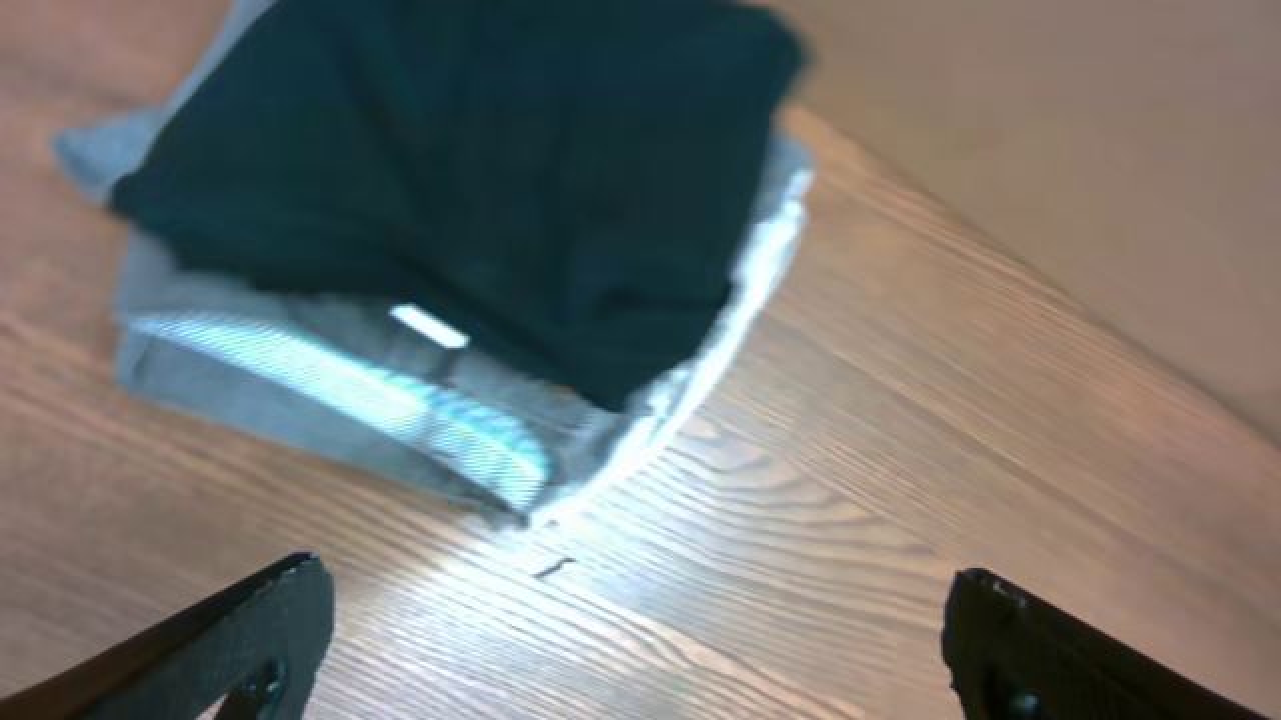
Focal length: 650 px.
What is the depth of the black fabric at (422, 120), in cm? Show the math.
Physical span: about 21.1 cm
Endpoints: (229, 56), (743, 228)
Span in pixels = sqrt((743 - 229)^2 + (228 - 56)^2) = 542 px
Depth = focal length * physical span / span in pixels = 650 * 21.1 / 542 = 25.3 cm
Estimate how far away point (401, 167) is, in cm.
23.6
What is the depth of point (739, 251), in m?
0.29
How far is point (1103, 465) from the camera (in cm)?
52.9
